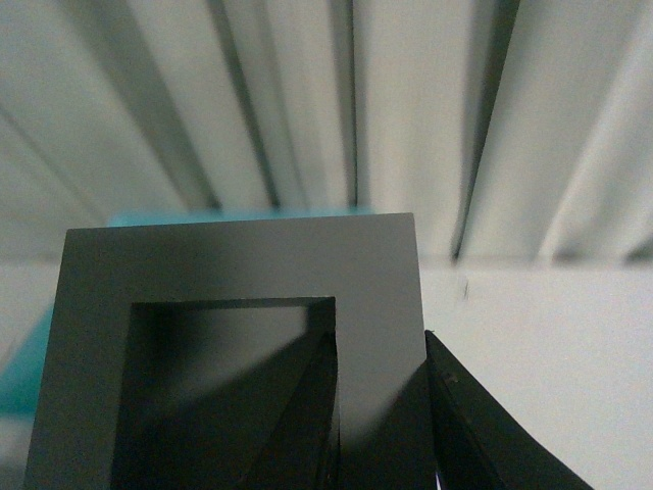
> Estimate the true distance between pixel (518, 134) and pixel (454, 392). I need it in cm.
32.0 centimeters
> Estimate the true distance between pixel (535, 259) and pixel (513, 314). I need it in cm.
8.0 centimeters
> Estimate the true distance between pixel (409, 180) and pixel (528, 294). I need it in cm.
18.1 centimeters
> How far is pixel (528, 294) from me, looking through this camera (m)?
0.433 meters
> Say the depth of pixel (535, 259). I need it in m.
0.459 meters
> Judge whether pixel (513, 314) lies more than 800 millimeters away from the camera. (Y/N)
N
